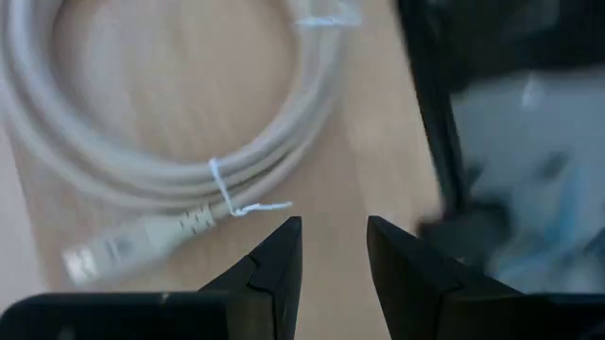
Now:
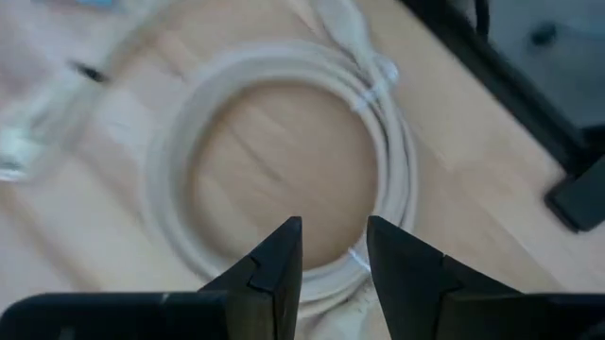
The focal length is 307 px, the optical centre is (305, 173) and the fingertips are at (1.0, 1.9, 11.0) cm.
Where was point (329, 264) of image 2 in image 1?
[181, 166]
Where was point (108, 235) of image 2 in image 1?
out of view
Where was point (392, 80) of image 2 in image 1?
[350, 24]
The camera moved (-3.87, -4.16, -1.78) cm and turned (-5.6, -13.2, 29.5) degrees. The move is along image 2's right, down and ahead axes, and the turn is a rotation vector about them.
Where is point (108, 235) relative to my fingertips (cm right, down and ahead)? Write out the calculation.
In image 1: out of view, so can't triangulate
Estimated depth ≈ 16.3 cm
Right of the camera = (x - centre x) * depth / focal length = (108 - 305) * 16.3 / 307 = -10.5 cm
Down from the camera = (y - centre y) * depth / focal length = (235 - 173) * 16.3 / 307 = 3.3 cm
Offset = (right, down, depth) - fingertips = (-10.5, 3.3, 16.3) - (1.0, 1.9, 11.0) = (-11.5, 1.4, 5.3) cm
If I closed now, would that point be between the fingertips? no
